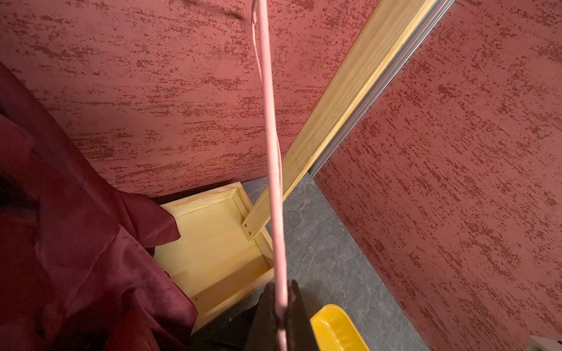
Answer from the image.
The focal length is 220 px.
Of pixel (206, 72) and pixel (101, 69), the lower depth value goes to pixel (101, 69).
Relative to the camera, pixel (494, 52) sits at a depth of 44.6 cm.
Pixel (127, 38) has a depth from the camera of 24.7 cm.
